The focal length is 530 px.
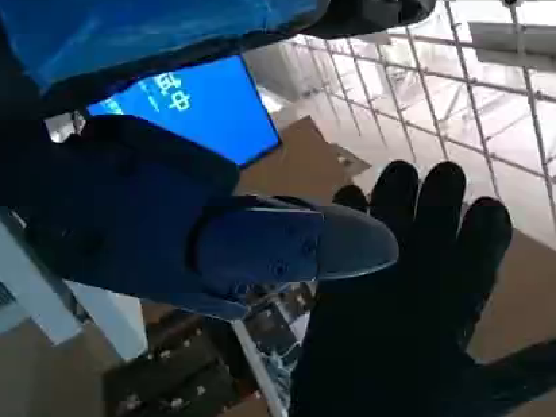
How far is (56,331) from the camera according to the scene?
1030 millimetres

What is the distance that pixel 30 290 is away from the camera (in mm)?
986

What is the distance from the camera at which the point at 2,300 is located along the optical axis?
1192 mm

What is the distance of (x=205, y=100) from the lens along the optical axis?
1123 mm

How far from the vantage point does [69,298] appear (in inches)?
41.30
